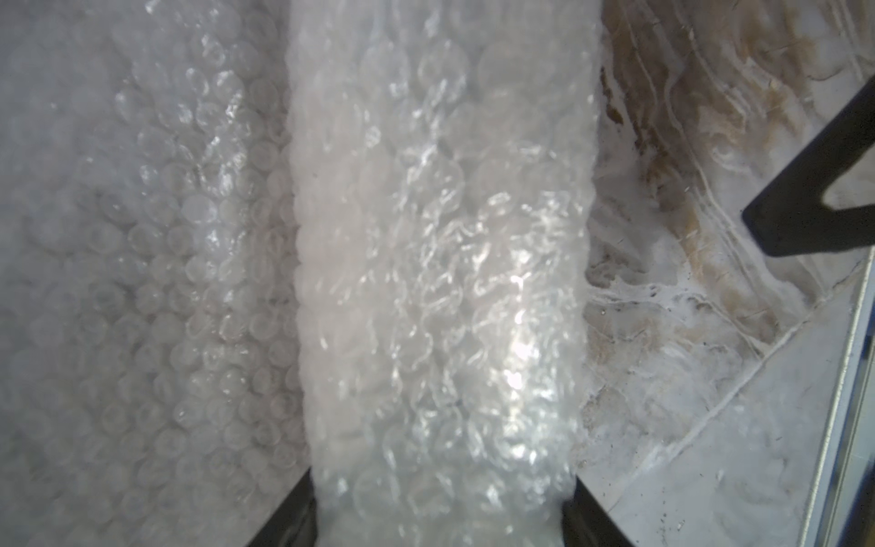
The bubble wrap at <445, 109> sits 9 cm from the gripper's fingertips.
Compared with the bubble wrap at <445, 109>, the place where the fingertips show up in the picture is lower.
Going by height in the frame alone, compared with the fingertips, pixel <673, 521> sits lower.
